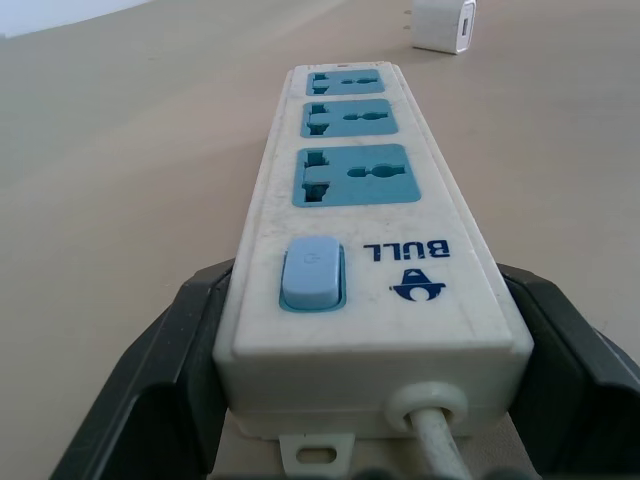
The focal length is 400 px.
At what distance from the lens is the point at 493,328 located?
0.216 ft

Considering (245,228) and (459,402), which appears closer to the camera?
(459,402)

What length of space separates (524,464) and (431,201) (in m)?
0.060

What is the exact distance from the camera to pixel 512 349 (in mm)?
64

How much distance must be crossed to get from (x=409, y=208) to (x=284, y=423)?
55 millimetres

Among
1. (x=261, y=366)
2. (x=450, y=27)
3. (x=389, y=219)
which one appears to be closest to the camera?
(x=261, y=366)

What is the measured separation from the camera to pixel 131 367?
0.061 metres

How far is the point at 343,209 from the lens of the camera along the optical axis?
95mm

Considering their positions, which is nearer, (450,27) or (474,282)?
(474,282)

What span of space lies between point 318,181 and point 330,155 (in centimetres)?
1.5

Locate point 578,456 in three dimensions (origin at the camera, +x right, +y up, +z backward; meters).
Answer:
(0.041, -0.034, -0.062)

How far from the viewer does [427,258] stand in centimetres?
8.0

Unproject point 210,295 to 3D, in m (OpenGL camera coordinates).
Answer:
(-0.021, -0.010, -0.076)

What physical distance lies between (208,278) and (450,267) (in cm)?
4.9

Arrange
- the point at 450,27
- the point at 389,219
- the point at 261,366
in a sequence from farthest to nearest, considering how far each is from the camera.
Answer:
the point at 450,27 → the point at 389,219 → the point at 261,366

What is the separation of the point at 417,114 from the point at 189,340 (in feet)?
0.367

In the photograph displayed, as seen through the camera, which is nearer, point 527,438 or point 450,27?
point 527,438

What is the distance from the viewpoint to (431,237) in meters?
0.085

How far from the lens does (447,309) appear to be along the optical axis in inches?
2.74

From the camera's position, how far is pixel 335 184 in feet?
0.343

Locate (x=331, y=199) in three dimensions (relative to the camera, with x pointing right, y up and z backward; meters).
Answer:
(0.003, 0.011, -0.099)

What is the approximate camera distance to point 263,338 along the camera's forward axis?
0.217ft
